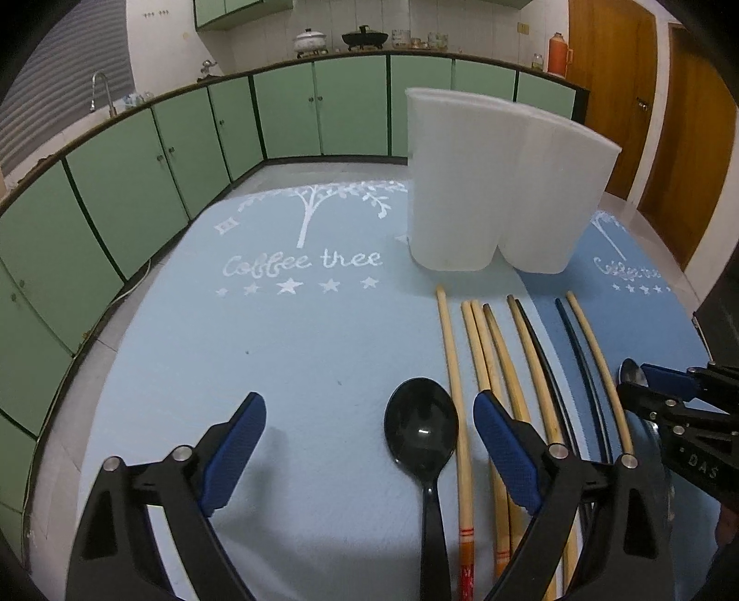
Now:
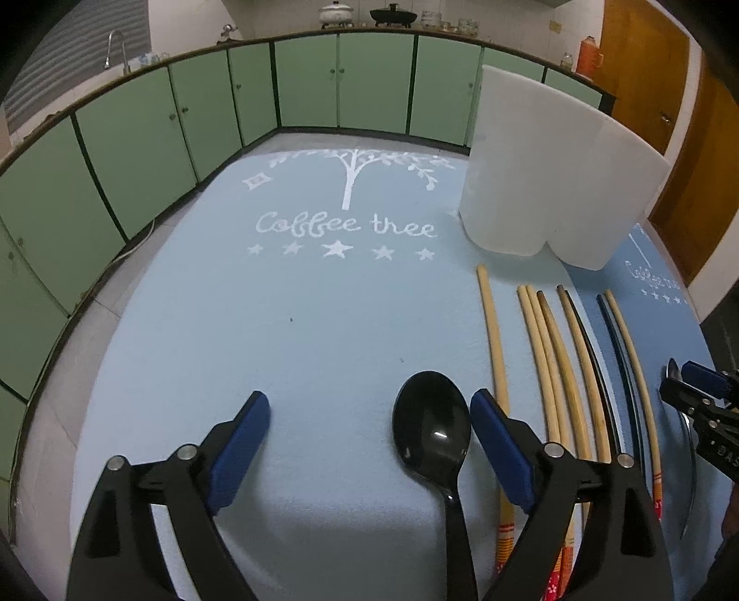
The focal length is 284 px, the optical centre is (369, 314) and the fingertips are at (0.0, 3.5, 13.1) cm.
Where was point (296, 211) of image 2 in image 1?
[257, 254]
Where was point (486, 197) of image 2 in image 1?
[422, 219]
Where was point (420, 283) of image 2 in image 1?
[362, 310]
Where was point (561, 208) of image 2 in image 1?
[503, 217]
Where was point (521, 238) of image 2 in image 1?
[468, 253]
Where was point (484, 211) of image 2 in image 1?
[425, 232]
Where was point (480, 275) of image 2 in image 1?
[438, 294]
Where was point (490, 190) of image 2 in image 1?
[424, 211]
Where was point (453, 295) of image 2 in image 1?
[393, 319]
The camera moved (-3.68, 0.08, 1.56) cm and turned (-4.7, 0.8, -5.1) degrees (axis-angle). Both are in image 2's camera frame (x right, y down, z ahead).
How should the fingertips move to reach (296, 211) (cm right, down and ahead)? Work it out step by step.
In image 1: (257, 254)
Lens distortion: too large to triangulate
Depth ≈ 20.4 cm
Right of the camera ≈ -5.7 cm
Down from the camera ≈ -7.9 cm
Offset = (right, down, depth) - fingertips = (-5.7, -7.9, 20.4) - (0.0, 3.5, 13.1) = (-5.7, -11.4, 7.3) cm
Would closing now pinch that exact spot? no
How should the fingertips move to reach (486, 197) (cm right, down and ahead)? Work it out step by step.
In image 1: (422, 219)
Lens distortion: too large to triangulate
Depth ≈ 16.1 cm
Right of the camera ≈ 7.5 cm
Down from the camera ≈ -7.5 cm
Offset = (right, down, depth) - fingertips = (7.5, -7.5, 16.1) - (0.0, 3.5, 13.1) = (7.5, -11.0, 3.0) cm
Would closing now pinch that exact spot? no
